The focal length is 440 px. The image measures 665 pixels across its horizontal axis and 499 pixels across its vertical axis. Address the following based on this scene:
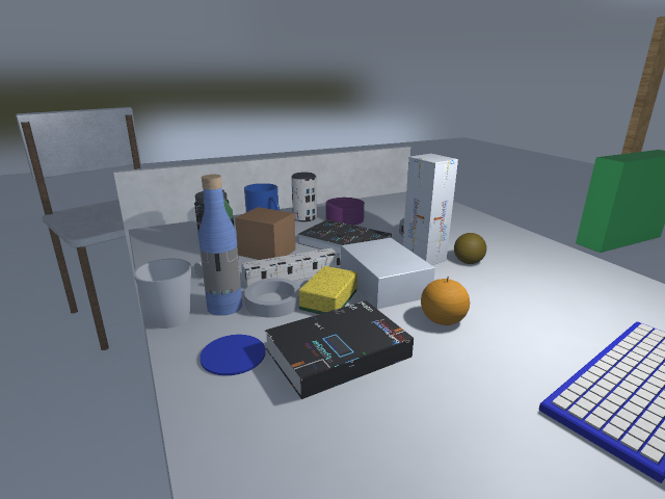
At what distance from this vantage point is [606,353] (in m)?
0.621

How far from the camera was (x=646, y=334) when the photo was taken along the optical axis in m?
0.664

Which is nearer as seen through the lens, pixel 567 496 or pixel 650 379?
pixel 567 496

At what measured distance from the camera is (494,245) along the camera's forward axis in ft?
3.372

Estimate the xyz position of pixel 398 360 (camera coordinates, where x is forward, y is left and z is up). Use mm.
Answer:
(622, -94, -158)

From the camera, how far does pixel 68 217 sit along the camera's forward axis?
172.9cm

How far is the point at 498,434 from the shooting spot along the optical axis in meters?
0.504

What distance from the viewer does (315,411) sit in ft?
1.757

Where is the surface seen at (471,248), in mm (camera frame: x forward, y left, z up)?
(893, -284, 1)

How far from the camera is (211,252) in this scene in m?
0.692

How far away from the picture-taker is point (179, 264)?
73.0cm

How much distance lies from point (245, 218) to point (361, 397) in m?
0.499

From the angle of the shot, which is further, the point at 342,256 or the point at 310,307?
the point at 342,256

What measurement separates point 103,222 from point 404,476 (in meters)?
1.588

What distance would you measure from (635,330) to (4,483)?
59.09 inches

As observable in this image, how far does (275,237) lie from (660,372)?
0.672 m

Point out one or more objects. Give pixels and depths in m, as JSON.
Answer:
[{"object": "sponge", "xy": [327, 290], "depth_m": 0.738}, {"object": "cup", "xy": [166, 293], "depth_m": 0.669}, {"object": "coaster", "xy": [232, 355], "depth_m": 0.631}, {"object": "box", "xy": [290, 266], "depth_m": 0.842}]

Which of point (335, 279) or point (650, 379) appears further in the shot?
point (335, 279)
